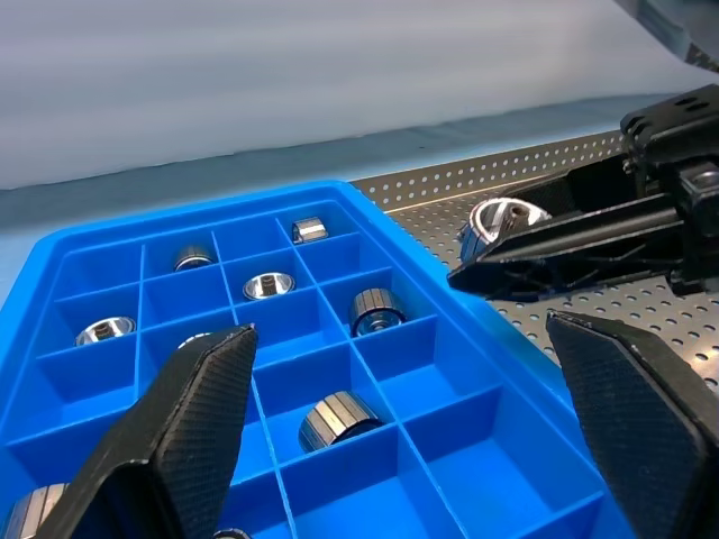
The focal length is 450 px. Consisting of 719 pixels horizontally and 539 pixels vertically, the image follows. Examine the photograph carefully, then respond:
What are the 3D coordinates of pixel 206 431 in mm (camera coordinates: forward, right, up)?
(73, -26, -26)

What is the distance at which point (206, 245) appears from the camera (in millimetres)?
307

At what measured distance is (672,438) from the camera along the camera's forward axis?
6.3cm

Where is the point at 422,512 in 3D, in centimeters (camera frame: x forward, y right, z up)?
(17.2, 2.4, -9.3)

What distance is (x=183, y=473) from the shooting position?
6.5 cm

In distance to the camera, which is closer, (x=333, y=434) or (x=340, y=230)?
(x=333, y=434)

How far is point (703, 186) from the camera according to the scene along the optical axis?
0.385 feet

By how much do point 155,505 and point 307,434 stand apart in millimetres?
136

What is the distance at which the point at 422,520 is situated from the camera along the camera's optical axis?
0.174 m

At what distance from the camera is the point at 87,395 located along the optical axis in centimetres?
22.7

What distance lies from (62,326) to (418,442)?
203 mm

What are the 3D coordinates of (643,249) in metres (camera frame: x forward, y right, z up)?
(0.135, 0.087, 0.008)

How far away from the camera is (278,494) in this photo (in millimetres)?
167

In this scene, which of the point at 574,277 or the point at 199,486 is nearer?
the point at 199,486

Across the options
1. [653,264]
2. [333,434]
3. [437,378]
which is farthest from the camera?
[437,378]

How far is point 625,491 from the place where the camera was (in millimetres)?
76

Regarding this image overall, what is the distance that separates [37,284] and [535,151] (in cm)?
54.5

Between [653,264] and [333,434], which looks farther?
[333,434]

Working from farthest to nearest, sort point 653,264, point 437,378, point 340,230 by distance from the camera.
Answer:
point 340,230, point 437,378, point 653,264

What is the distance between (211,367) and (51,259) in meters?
0.241

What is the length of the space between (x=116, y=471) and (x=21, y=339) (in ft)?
0.645

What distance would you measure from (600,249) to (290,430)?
0.162m

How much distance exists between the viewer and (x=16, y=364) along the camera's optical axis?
0.640ft
